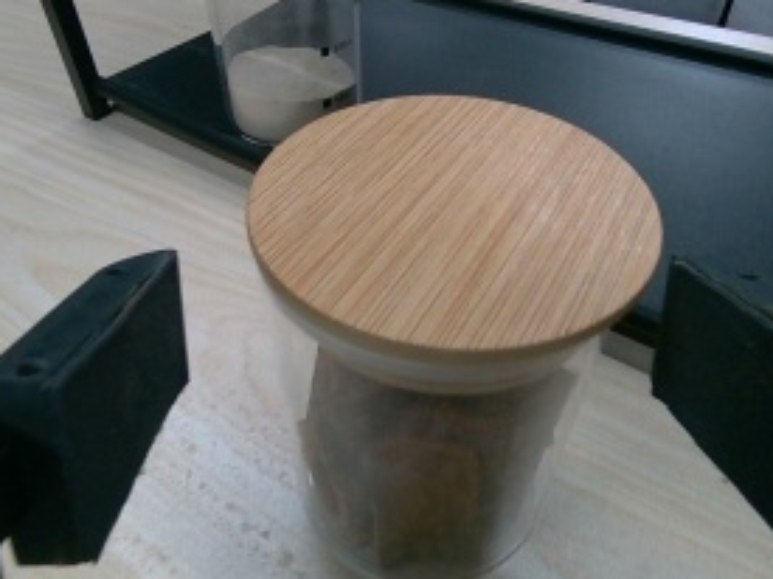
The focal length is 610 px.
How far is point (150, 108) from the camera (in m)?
0.27
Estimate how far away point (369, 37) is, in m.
0.34
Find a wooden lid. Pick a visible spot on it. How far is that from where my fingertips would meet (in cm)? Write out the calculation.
Where the fingertips would meet: pixel (409, 277), depth ≈ 11.2 cm
Wooden lid: pixel (456, 220), depth ≈ 9.7 cm
Ahead = object depth - fingertip depth = 9.7 - 11.2 = -1.5 cm
Right of the fingertips ≈ 0.6 cm
Down from the fingertips ≈ -1.0 cm
Straight-line distance = sqrt(ahead^2 + right^2 + down^2) = sqrt((-1.5)^2 + 0.6^2 + (-1.0)^2) = 1.9 cm
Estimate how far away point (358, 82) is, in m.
0.26
